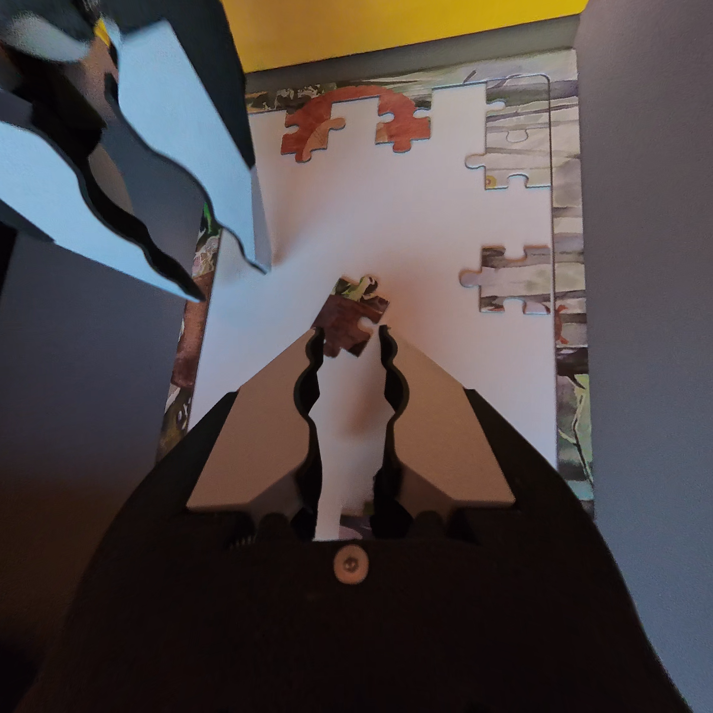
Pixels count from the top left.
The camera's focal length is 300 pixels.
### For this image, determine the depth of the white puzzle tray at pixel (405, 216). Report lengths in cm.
16.7 centimeters

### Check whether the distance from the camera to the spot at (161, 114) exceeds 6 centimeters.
Yes

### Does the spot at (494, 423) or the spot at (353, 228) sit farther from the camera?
The spot at (353, 228)

